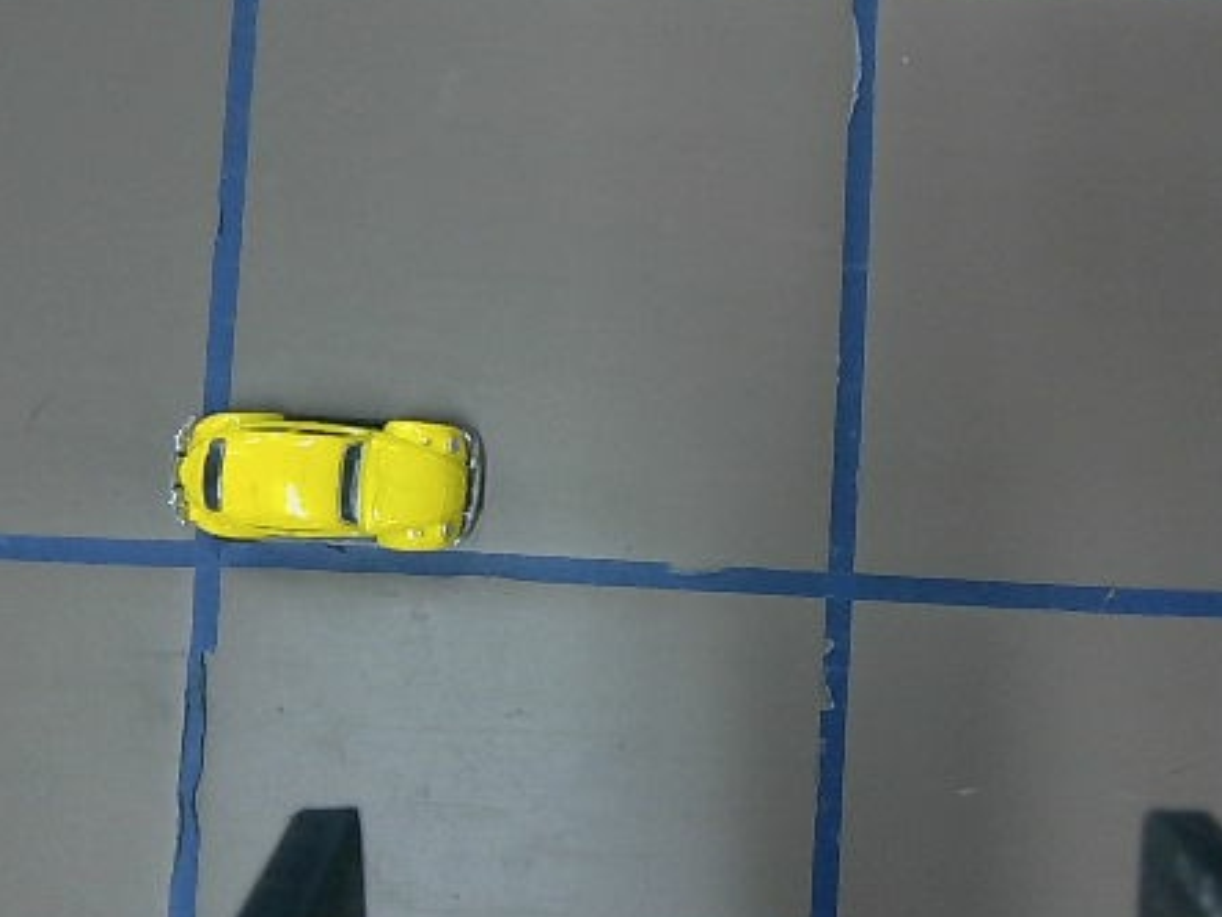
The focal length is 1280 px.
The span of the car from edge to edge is 4.2 cm.
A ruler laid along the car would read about 11.0 cm.
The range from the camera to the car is 45.3 cm.
